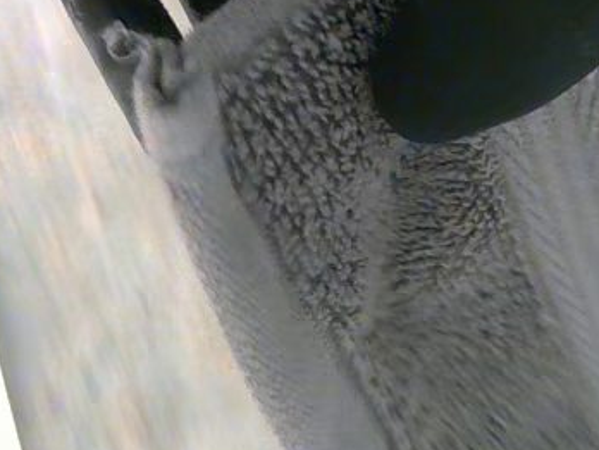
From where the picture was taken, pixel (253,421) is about 593 mm away.
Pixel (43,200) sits 660 mm from the camera.
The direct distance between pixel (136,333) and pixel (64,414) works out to 98 mm.
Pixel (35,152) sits 664 mm from the camera.
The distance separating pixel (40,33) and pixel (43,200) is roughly 163 mm.
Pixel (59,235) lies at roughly 654 mm from the camera.
